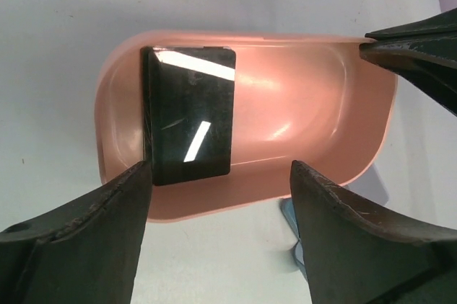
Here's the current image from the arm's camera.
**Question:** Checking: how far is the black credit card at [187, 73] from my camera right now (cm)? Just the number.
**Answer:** 17.5

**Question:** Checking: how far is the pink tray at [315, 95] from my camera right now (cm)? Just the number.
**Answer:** 22.3

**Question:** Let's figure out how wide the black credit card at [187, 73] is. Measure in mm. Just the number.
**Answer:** 54

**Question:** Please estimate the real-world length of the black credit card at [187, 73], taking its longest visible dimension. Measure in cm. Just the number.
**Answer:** 8.2

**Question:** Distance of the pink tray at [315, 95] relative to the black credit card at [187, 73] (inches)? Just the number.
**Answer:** 3.9

